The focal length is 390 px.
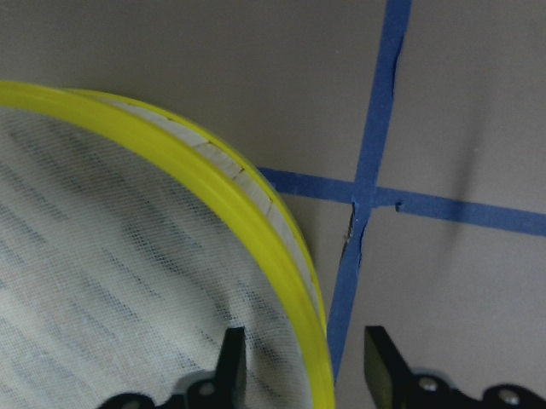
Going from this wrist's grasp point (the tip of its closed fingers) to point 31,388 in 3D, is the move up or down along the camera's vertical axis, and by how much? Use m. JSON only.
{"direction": "down", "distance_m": 0.018}

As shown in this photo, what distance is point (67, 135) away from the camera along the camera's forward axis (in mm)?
136

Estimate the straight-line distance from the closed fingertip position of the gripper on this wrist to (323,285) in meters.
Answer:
0.032

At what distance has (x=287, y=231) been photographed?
0.137 metres

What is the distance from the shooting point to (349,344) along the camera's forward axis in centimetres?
18.7

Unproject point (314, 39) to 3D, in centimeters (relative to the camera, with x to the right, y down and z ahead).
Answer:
(1.5, -6.6, 16.0)

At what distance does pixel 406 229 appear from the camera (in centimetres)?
17.4

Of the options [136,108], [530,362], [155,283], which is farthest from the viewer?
[530,362]

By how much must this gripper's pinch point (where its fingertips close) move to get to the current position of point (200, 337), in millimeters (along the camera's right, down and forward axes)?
(-43, -4, 1)

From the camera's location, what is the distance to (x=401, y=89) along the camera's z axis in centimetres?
16.2

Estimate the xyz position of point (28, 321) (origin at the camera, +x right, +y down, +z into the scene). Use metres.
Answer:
(-0.100, 0.048, 0.158)

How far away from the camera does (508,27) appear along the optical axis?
155 mm

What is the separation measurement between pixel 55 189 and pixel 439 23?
0.532ft

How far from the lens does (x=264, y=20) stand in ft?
0.524

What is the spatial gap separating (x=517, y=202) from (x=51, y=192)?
189 mm

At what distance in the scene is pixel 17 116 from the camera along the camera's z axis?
13.3 cm

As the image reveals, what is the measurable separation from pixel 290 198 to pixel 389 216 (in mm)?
44

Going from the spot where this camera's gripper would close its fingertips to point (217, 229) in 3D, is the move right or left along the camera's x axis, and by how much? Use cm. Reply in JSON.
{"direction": "left", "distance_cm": 3.3}

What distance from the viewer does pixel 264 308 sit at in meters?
0.151

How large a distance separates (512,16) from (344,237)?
111mm

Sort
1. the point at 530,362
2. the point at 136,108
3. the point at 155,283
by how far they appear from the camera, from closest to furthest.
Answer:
the point at 136,108
the point at 155,283
the point at 530,362

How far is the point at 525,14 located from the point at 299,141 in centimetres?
10.2

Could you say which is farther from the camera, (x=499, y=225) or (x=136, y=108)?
(x=499, y=225)

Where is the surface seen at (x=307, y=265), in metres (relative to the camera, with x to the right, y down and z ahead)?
(0.012, 0.025, 0.155)

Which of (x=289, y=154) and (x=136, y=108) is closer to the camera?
(x=136, y=108)

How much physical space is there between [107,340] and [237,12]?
14.4 centimetres

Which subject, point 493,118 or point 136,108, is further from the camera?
point 493,118
